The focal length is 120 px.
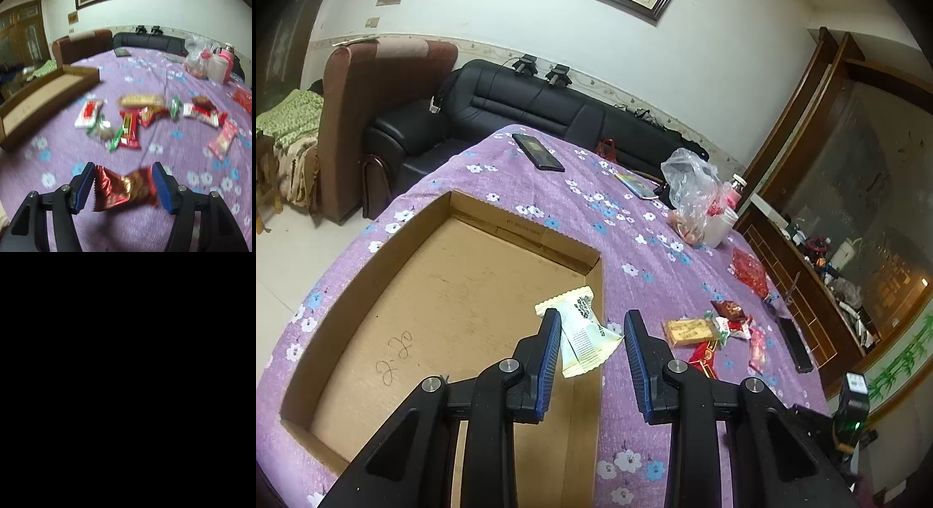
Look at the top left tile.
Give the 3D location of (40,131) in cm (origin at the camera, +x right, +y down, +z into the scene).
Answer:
(-16.8, 0.9, 19.2)

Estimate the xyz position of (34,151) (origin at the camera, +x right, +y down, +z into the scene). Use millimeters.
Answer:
(-161, 41, 161)

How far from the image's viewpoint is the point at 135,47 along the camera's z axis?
1347 millimetres

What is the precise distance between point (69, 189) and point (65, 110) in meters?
0.207

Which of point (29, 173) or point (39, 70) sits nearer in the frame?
point (29, 173)

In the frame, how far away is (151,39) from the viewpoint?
1193mm

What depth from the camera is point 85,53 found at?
130.4cm

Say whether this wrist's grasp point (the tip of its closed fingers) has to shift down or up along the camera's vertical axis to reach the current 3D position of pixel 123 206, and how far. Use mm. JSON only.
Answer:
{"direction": "down", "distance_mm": 44}

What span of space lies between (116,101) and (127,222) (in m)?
0.217

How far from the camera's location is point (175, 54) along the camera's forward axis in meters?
1.139

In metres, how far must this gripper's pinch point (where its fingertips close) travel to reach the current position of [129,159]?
0.029

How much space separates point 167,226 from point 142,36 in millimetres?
1728

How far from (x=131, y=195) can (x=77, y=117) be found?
174mm

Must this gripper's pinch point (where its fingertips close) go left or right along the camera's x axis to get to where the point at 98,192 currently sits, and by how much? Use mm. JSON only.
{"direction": "left", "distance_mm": 25}

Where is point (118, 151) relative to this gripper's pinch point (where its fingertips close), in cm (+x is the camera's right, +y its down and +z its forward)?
(-0.9, -1.0, 3.7)

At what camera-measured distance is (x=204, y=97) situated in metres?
0.213

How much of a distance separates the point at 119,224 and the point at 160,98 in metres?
0.202

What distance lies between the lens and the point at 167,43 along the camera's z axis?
3.735 ft

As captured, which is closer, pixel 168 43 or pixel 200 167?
pixel 200 167

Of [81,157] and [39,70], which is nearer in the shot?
[81,157]

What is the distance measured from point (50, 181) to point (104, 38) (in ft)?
6.358

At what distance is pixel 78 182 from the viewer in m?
0.077

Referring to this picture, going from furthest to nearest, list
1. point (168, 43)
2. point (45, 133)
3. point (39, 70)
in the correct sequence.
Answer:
point (39, 70) → point (168, 43) → point (45, 133)

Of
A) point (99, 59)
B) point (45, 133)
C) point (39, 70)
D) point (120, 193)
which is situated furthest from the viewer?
point (39, 70)

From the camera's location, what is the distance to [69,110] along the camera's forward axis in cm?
23.3

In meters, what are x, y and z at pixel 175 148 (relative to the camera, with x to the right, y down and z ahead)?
(0.074, 0.033, 0.164)

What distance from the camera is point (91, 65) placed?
1.420 ft
